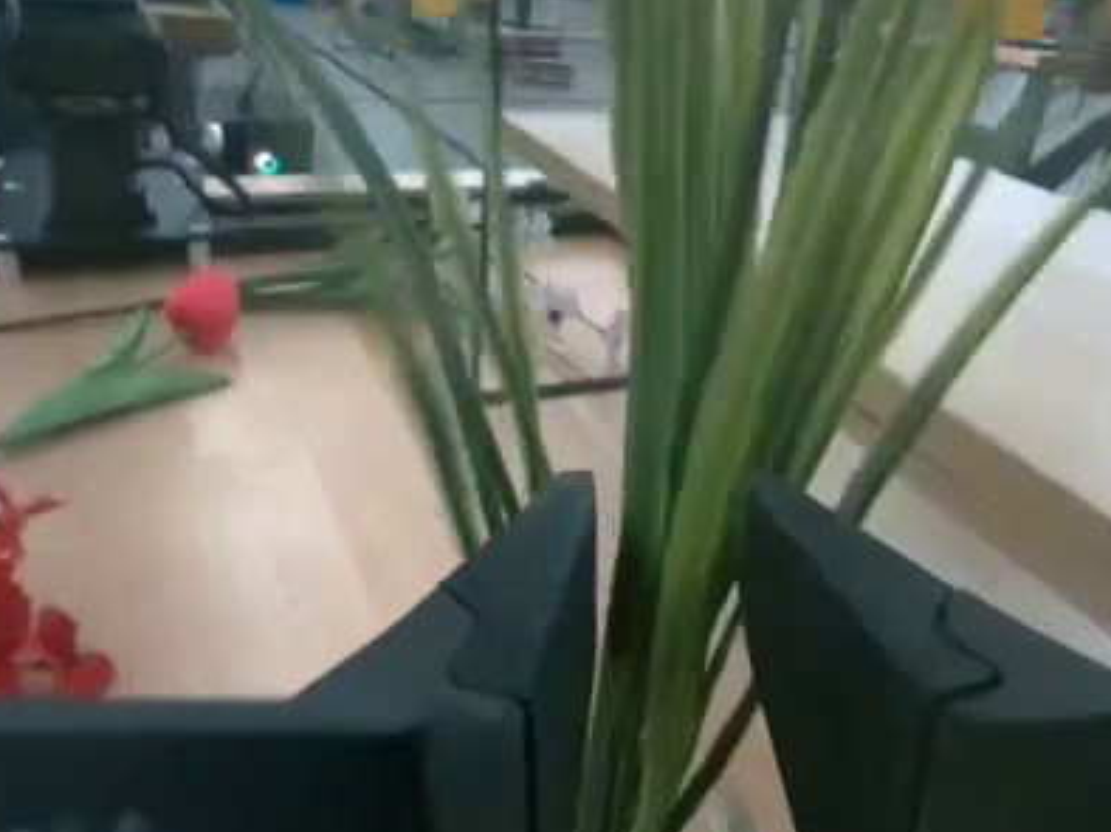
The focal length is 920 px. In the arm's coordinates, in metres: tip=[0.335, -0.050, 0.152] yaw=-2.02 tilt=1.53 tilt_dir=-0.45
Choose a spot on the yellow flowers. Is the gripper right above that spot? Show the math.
Yellow flowers: at (675, 196)
Where the gripper would land: (677, 514)
Error right in the picture ~ -0.003 m
Error up in the picture ~ 0.011 m
Picture right, in the arm's axes = (cos(yaw), sin(yaw)) = (cos(-2.02), sin(-2.02)) = (-0.434, -0.901)
Picture up, in the arm's axes = (-sin(yaw), cos(yaw)) = (0.901, -0.434)
Move = error right * picture right + error up * picture up = -0.003 * (-0.434, -0.901) + 0.011 * (0.901, -0.434) = (0.011, -0.002) m
New position = tip + move = (0.335, -0.050) + (0.011, -0.002) = (0.346, -0.052) m
Length of the move = sqrt(0.011**2 + (-0.002)**2) = 0.011 m
Lined up (within 0.02 m)? 0.011 < 0.02, so yes
